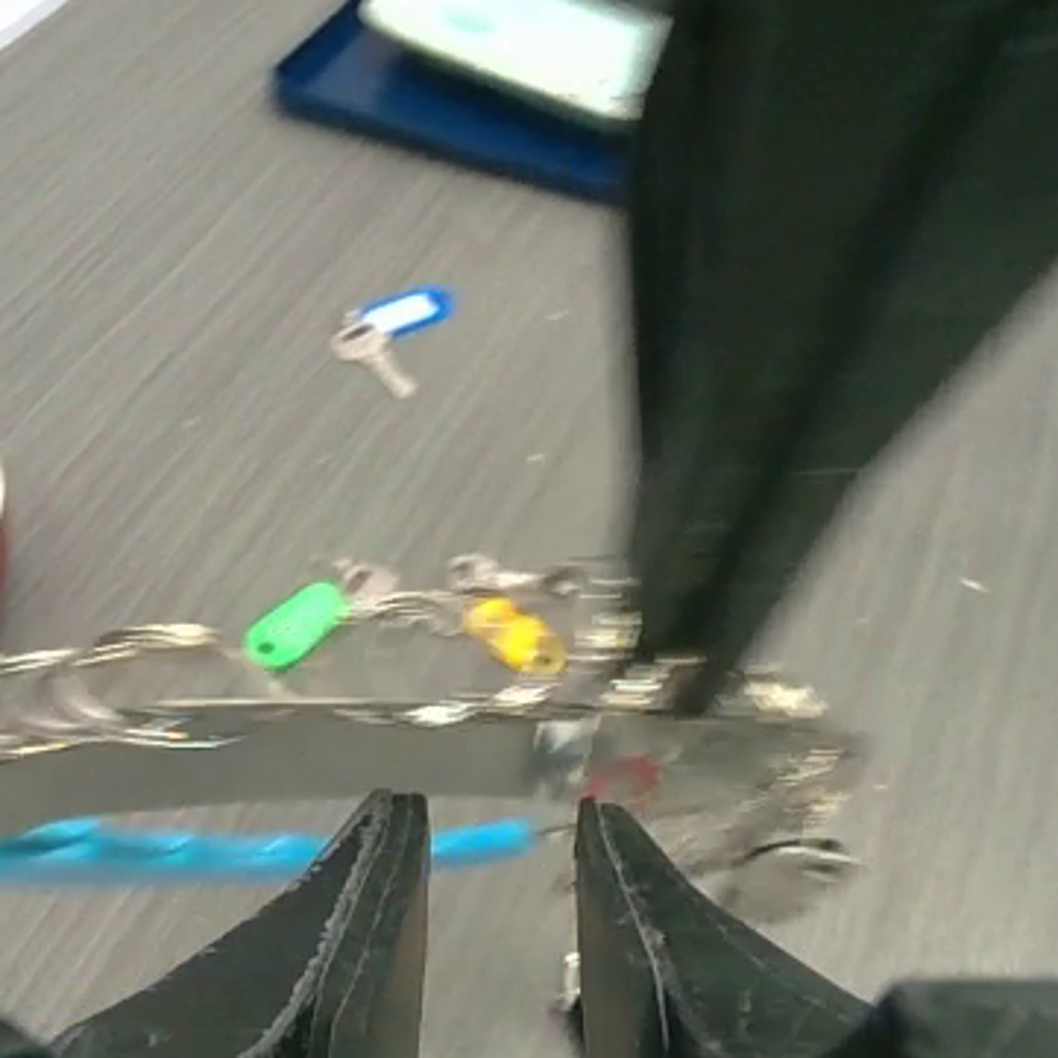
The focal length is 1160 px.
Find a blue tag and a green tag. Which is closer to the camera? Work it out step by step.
Blue tag: pixel (408, 312), depth: about 55.0 cm
Green tag: pixel (297, 625), depth: about 44.5 cm
Comparison: 44.5 < 55.0
Closer to the camera: green tag
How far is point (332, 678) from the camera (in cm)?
43.8
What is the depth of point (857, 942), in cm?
39.1
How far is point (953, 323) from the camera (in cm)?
11.3
